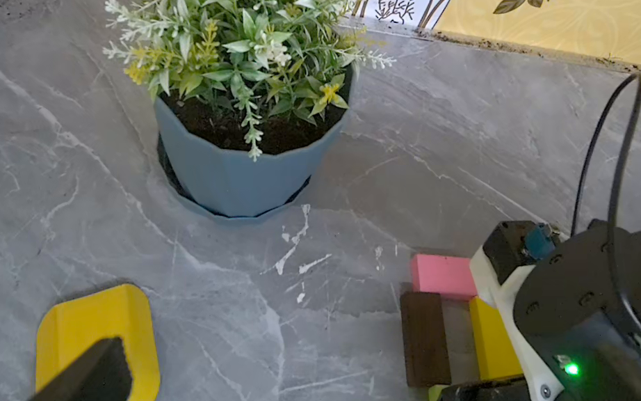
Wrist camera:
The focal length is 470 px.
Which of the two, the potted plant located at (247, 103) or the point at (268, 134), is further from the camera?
the point at (268, 134)
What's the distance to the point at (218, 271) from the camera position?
around 369 mm
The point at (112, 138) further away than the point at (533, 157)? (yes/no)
no
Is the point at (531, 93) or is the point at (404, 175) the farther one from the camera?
the point at (531, 93)
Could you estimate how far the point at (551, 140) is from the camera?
around 507 mm
